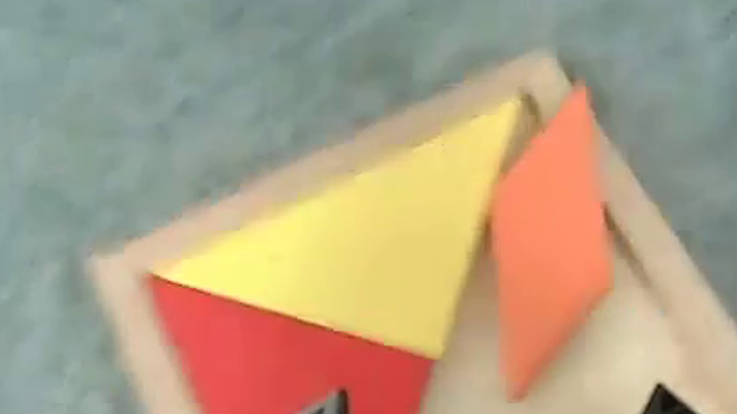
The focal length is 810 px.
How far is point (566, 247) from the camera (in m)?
0.182
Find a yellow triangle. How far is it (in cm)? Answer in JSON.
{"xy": [366, 260], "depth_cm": 18.9}
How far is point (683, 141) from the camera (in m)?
0.201
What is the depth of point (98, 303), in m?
0.197
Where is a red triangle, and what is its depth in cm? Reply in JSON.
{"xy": [254, 364], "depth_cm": 18.5}
